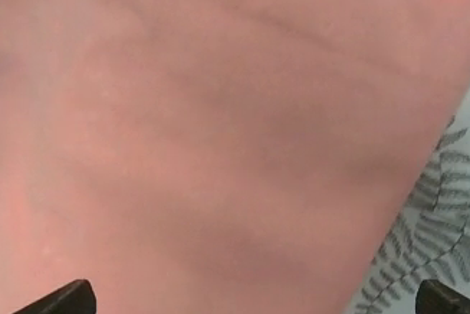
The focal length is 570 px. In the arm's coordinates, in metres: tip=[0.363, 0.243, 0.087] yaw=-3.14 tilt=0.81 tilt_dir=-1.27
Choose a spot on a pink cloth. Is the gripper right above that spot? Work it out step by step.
Pink cloth: pixel (148, 91)
Spot straight below the gripper: (311, 250)
Offset right in the picture ≈ -0.061 m
Offset up in the picture ≈ 0.060 m
Picture right, in the arm's axes = (cos(yaw), sin(yaw)) = (cos(-3.14), sin(-3.14)) = (-1.000, -0.002)
Picture up, in the arm's axes = (-sin(yaw), cos(yaw)) = (0.002, -1.000)
Move = offset right × picture right + offset up × picture up = -0.061 × (-1.000, -0.002) + 0.060 × (0.002, -1.000) = (0.061, -0.060) m
New position = tip + move = (0.363, 0.243) + (0.061, -0.060) = (0.424, 0.183) m
Distance to move = √(0.061² + (-0.060)²) = 0.086 m
Lined up (within 0.02 m)? 0.086 ≥ 0.02, so no
